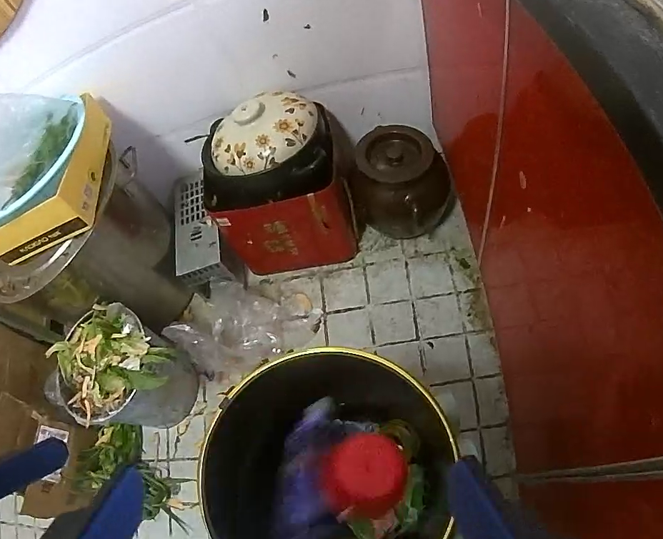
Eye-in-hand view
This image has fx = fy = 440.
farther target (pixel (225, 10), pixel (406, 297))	pixel (406, 297)
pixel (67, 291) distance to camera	75.5 cm
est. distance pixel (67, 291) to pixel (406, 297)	70.6 cm
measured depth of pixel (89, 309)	80.9 cm
